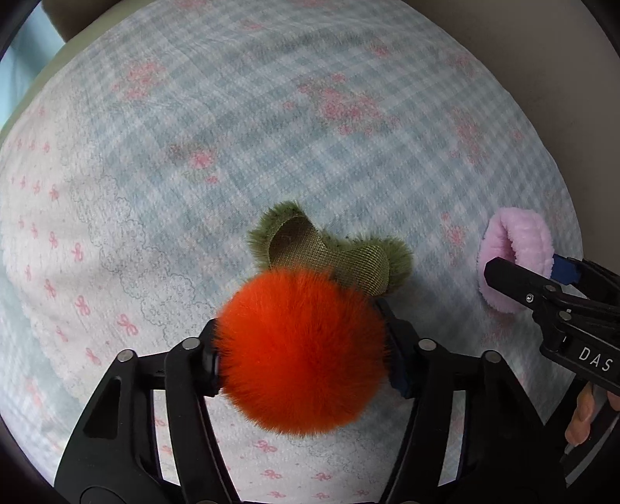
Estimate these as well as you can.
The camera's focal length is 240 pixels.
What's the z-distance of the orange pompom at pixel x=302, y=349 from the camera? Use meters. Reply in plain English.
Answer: From the lens, the orange pompom at pixel x=302, y=349 is about 0.062 m away.
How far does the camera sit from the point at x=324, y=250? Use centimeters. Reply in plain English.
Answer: The z-distance from the camera to the point at x=324, y=250 is 8.8 cm.
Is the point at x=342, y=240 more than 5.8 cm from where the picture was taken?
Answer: Yes.
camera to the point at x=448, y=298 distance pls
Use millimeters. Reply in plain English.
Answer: The point at x=448, y=298 sits 134 mm from the camera.
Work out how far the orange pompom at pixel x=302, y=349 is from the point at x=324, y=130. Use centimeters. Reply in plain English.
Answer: The Euclidean distance from the orange pompom at pixel x=302, y=349 to the point at x=324, y=130 measures 11.6 cm.
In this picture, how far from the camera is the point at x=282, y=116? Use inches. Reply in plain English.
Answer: The point at x=282, y=116 is at a depth of 5.0 in.
